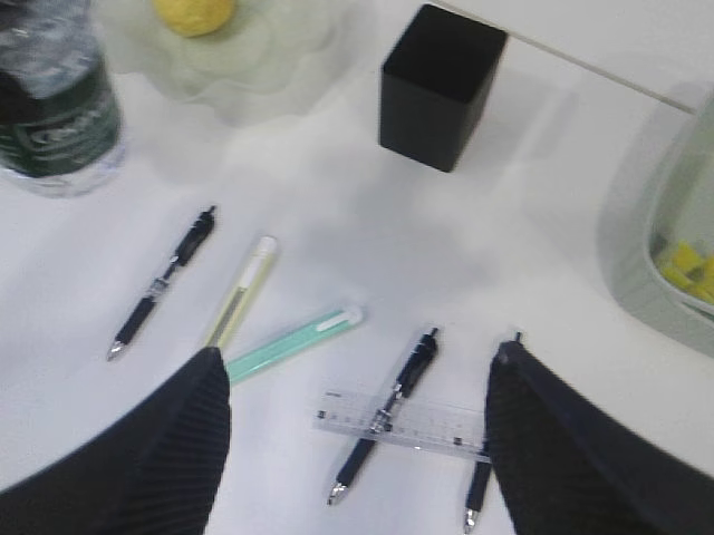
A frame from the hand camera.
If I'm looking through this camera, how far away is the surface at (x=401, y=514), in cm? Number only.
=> 38.6
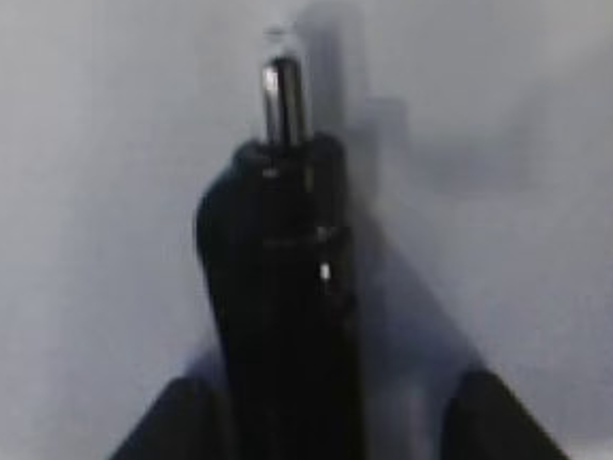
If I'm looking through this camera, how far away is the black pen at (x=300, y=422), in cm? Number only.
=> 11.0
